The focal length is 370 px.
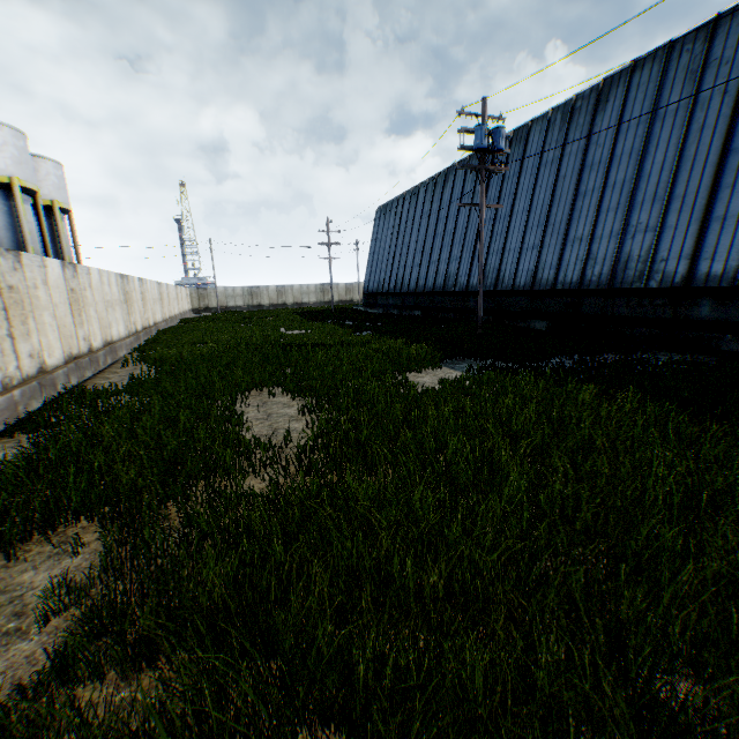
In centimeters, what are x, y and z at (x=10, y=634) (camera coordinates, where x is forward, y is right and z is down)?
(296, -287, 212)

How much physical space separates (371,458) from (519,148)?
2377 cm

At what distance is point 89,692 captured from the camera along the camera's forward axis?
8.20 feet

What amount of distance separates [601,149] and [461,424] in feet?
58.3

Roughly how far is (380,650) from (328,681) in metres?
0.36

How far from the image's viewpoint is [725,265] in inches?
480

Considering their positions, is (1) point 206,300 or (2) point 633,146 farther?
(1) point 206,300

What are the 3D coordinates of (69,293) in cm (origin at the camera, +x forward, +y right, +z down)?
(1131, -917, -232)

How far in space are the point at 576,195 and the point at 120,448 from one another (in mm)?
20730

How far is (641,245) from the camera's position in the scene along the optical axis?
14758 millimetres

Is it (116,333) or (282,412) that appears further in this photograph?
(116,333)

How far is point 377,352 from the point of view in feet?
42.7

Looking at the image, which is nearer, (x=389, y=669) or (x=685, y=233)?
(x=389, y=669)

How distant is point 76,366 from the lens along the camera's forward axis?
36.3 feet

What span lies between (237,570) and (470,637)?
1881mm

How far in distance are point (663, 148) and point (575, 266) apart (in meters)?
5.11

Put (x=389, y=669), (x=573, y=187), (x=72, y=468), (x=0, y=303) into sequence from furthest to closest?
(x=573, y=187), (x=0, y=303), (x=72, y=468), (x=389, y=669)

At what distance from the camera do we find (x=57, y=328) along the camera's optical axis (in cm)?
1019

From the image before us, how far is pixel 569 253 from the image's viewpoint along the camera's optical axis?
17.8 m

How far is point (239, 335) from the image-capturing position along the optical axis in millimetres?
20297

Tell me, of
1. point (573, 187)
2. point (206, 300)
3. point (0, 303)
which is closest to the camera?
point (0, 303)

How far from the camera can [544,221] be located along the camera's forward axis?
19312 millimetres

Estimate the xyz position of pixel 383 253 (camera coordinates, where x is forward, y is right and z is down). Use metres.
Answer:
(39.00, 1.52, -12.25)
